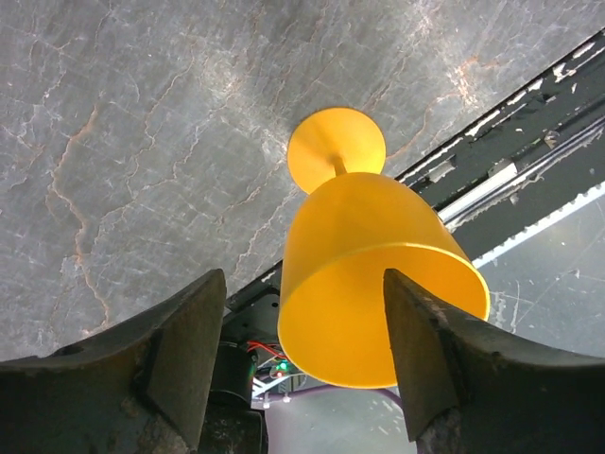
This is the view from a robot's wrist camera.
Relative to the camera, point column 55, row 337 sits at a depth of 15 in.
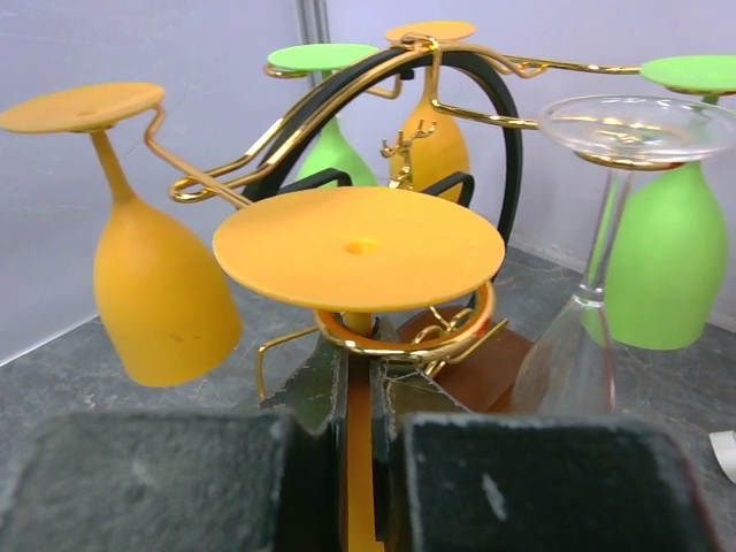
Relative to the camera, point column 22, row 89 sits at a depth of 18 in.
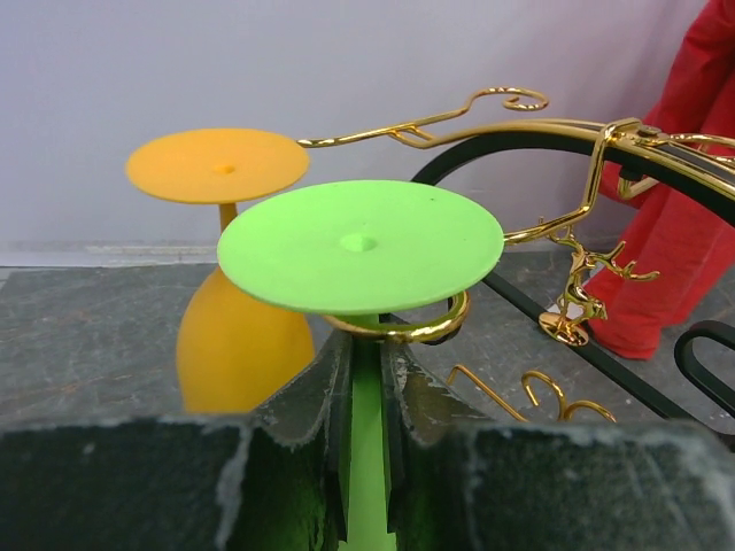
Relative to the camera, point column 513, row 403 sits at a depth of 17 in.
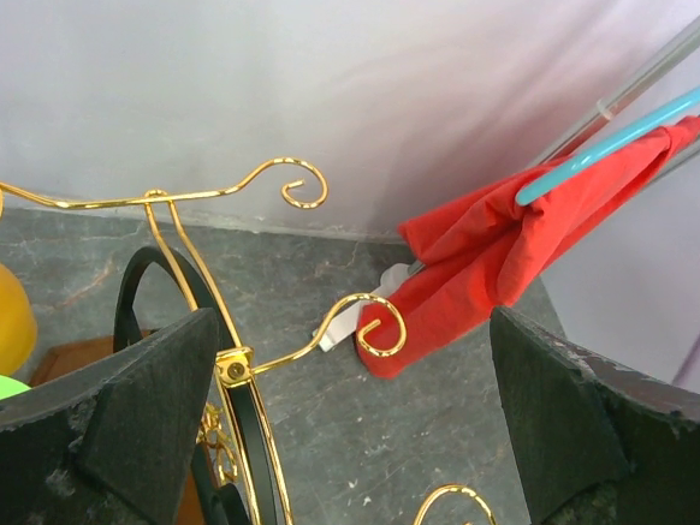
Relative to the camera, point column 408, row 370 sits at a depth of 26 in.
